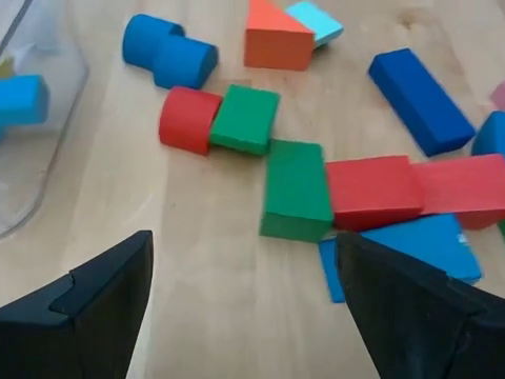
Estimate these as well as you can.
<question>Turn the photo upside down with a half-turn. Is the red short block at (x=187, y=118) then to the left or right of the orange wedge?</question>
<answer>right</answer>
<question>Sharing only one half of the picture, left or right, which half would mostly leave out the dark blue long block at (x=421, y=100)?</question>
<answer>left</answer>
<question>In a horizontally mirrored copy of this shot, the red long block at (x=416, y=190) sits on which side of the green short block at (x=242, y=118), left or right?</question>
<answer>left</answer>
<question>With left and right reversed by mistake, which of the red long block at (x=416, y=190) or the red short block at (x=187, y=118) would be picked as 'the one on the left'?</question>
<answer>the red long block</answer>
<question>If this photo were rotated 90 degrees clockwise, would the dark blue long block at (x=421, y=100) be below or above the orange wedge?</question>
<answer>below</answer>
